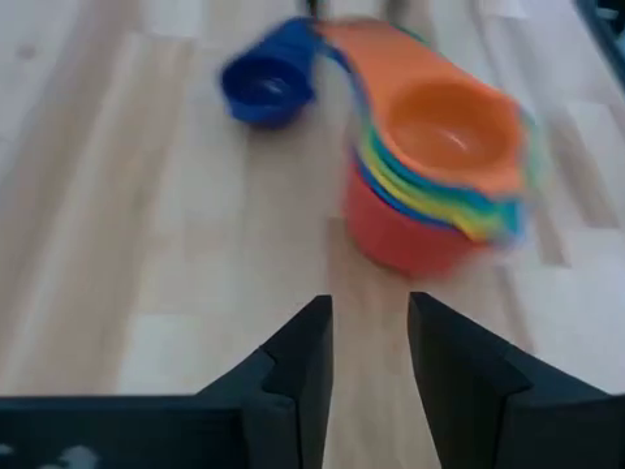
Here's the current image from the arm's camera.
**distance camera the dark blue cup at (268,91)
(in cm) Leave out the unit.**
26.3

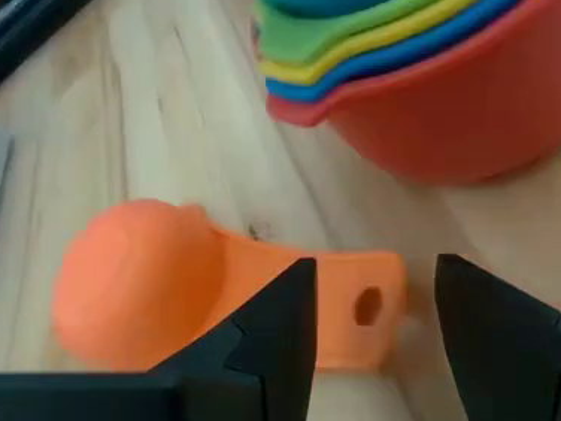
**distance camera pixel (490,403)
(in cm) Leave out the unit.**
7.7

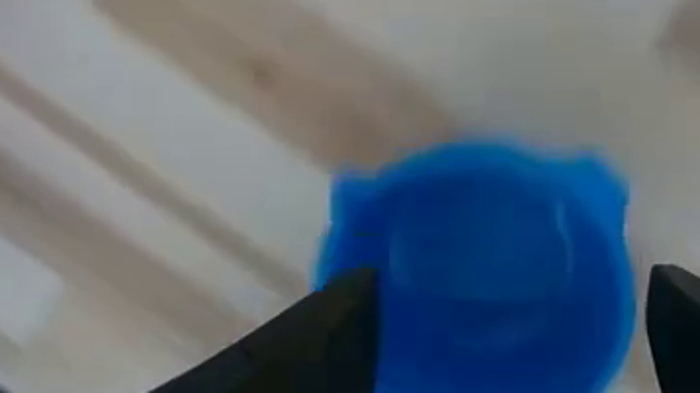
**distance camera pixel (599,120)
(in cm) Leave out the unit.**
18.1

